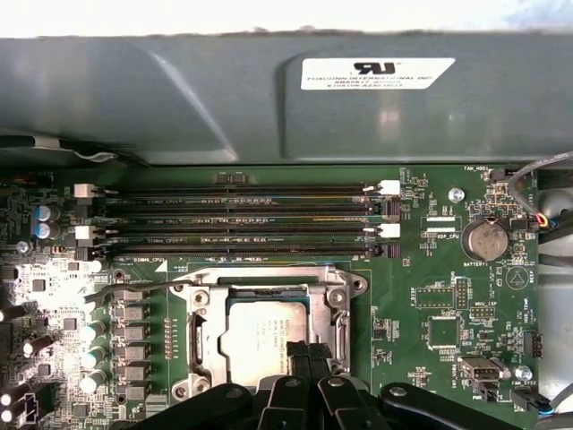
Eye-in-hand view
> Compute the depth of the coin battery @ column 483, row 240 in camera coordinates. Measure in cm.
Somewhere near 18.0 cm.
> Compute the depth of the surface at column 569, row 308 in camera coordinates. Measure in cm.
Somewhere near 20.0 cm.
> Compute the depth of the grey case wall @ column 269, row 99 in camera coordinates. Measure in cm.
Somewhere near 9.1 cm.
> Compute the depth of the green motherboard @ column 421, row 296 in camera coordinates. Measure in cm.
Somewhere near 18.6 cm.
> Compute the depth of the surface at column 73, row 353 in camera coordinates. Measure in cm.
Somewhere near 18.6 cm.
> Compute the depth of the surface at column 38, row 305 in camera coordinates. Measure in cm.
Somewhere near 18.6 cm.
